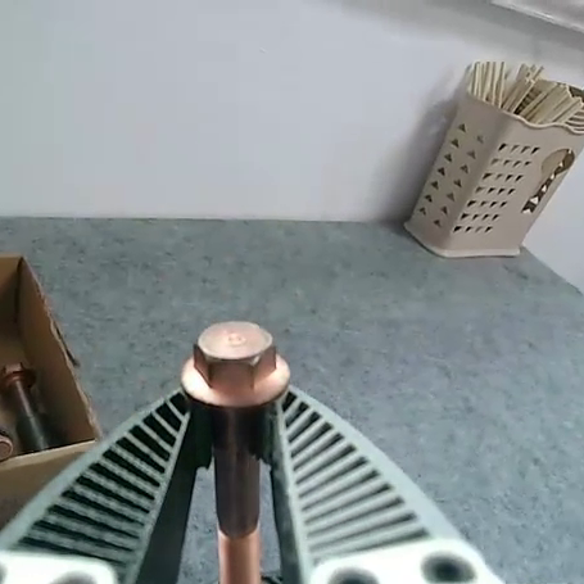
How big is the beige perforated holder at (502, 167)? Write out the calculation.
Actual size ≈ 15.9 cm
Edge pixels: (464, 256), (525, 121)
Size in the image = √((525 − 464)² + (256 − 121)²) = 148 px
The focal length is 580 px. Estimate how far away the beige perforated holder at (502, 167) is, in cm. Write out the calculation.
Depth = focal length × actual size / size in the image = 580 × 15.9 / 148 = 62.3 cm
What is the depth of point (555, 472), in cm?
39.6
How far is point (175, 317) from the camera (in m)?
0.415
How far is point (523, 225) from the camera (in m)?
0.696
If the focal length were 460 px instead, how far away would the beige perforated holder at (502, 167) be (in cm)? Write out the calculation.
Depth = focal length × actual size / size in the image = 460 × 15.9 / 148 = 49.4 cm
